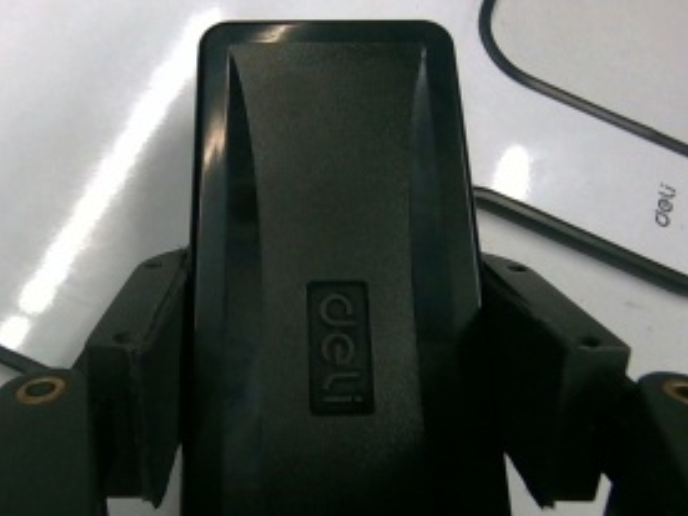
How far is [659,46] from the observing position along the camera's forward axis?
18.0cm

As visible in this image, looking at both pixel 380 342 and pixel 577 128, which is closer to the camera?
pixel 380 342

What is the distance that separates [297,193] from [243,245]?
12 mm

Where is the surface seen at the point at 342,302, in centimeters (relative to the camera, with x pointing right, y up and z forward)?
(0.0, -0.7, 8.2)

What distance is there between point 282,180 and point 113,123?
7.1 cm

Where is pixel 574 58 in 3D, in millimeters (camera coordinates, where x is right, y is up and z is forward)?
(68, 60, 171)

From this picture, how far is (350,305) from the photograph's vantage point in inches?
3.22

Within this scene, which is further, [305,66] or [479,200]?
[479,200]

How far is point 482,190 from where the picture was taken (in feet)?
0.477

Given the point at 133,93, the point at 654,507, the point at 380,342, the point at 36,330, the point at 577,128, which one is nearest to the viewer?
the point at 654,507

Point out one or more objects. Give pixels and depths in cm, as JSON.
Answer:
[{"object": "black eraser", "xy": [332, 295], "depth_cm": 8.2}]

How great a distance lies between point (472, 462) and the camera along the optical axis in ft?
0.259

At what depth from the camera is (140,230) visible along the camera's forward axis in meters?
0.125

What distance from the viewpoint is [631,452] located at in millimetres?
65

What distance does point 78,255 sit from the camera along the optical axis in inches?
4.75

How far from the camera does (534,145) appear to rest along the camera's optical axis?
15.4cm

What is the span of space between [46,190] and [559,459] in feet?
0.392
